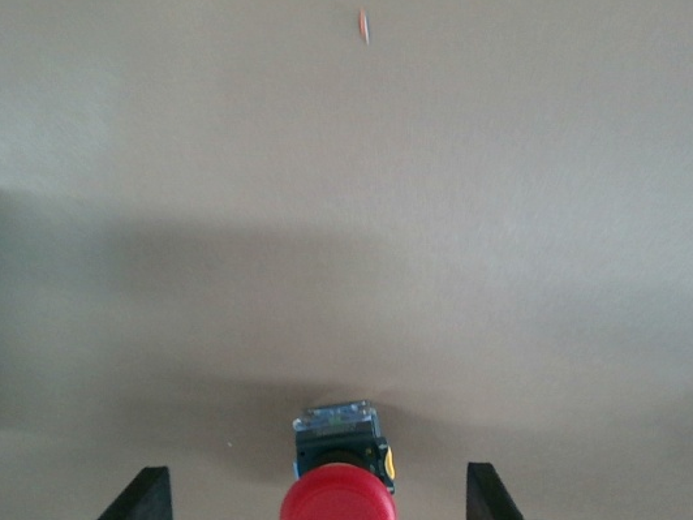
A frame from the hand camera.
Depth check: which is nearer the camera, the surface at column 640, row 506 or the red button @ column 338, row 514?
the red button @ column 338, row 514

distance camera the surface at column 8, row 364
24 centimetres

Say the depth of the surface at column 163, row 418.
24 centimetres

